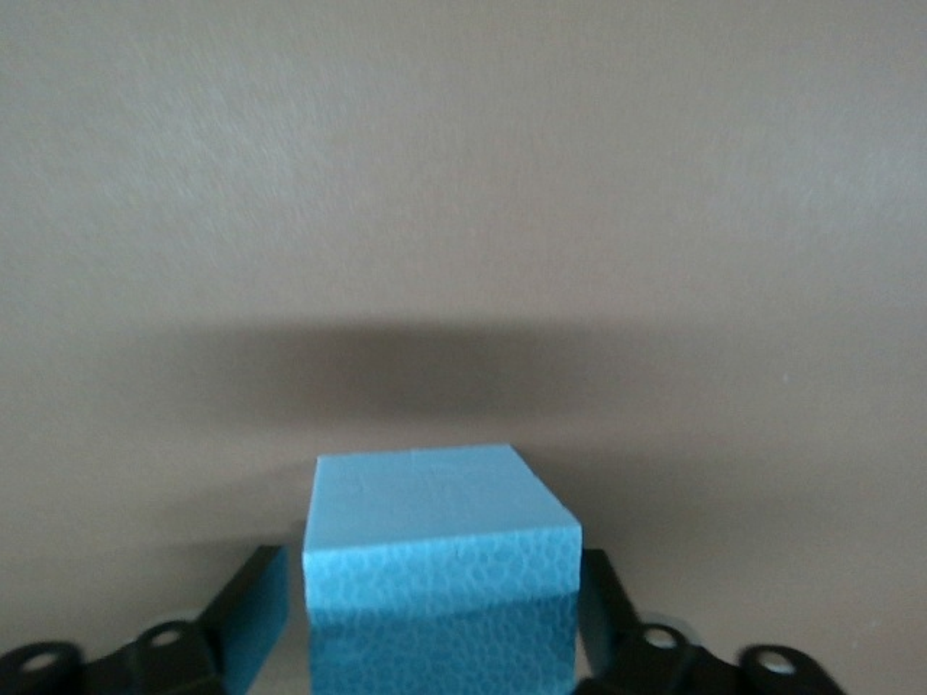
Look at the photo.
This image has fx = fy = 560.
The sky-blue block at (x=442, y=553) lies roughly 47 mm from the fingertips.
